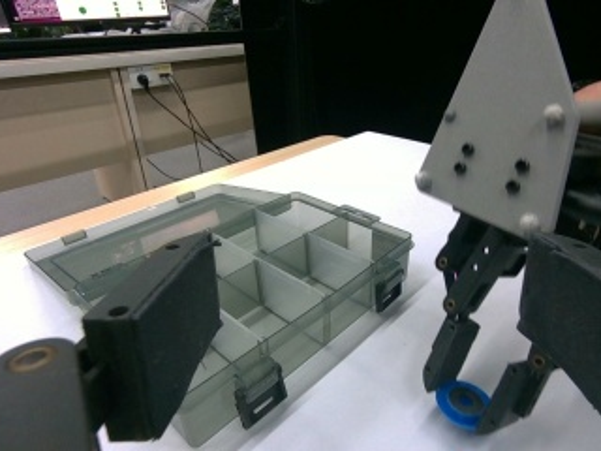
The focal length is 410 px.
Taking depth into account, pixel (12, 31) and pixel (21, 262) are 101.2 centimetres apart.
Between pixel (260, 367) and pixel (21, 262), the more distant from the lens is pixel (21, 262).
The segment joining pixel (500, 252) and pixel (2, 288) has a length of 36.9 centimetres.
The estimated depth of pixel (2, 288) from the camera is 34.5 centimetres.
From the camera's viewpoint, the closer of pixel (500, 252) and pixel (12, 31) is pixel (500, 252).
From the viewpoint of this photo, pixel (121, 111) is 107.0 centimetres away.
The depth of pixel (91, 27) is 120.9 centimetres.
